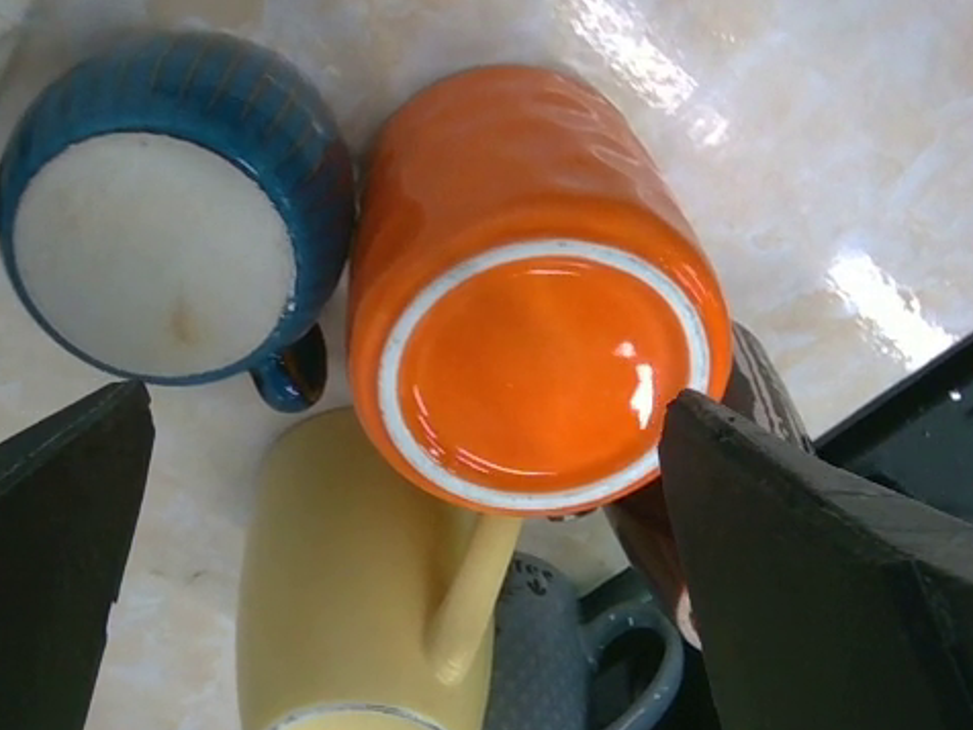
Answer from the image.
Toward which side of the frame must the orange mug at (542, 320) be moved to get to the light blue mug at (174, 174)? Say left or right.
left

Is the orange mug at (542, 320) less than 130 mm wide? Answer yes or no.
yes

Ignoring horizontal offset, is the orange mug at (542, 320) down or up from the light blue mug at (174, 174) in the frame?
down

